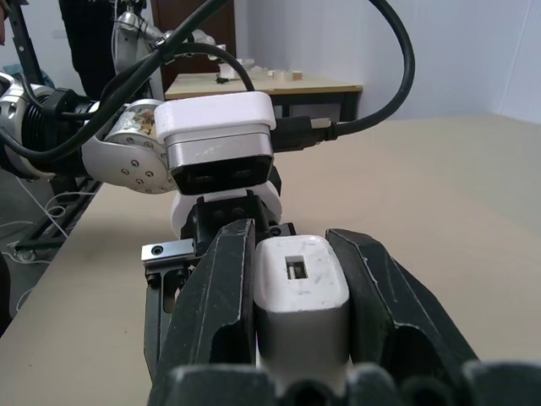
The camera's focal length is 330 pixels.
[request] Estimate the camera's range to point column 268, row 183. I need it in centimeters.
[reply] Approximately 20.2 cm.
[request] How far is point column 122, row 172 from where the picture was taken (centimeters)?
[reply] Looks like 23.9 cm.
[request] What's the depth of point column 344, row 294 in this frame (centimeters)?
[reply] About 7.5 cm from the camera.
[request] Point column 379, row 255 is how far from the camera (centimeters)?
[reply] 7.2 cm, roughly.
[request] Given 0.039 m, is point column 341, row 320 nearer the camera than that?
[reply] No.
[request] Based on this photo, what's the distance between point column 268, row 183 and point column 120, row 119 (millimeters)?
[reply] I'd say 121 mm.
